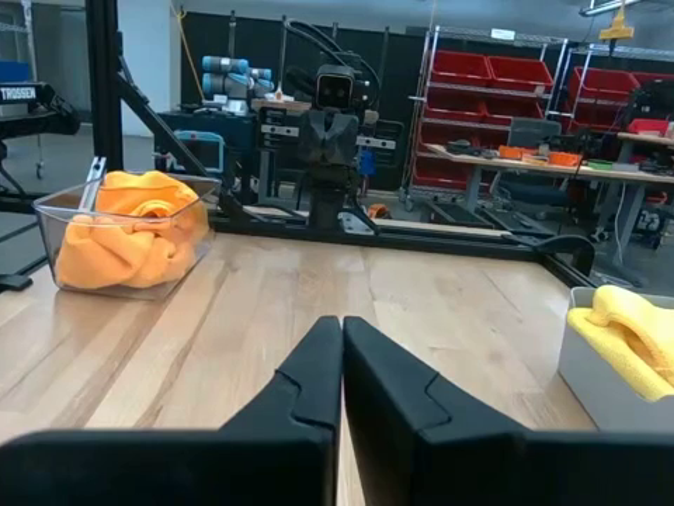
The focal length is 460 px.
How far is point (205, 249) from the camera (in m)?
0.666
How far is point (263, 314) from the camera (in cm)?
50.4
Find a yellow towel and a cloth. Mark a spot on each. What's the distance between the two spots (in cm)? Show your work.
Yellow towel: pixel (673, 349), depth ~ 32.5 cm
Cloth: pixel (121, 250), depth ~ 49.0 cm
Offset in the image plane ~ 46.6 cm
Depth offset = 49.0 - 32.5 = 16.5 cm
Total distance = sqrt(offset in the image plane**2 + depth offset**2) = sqrt(46.6**2 + 16.5**2) = 49.4 cm
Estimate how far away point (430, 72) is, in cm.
364.3
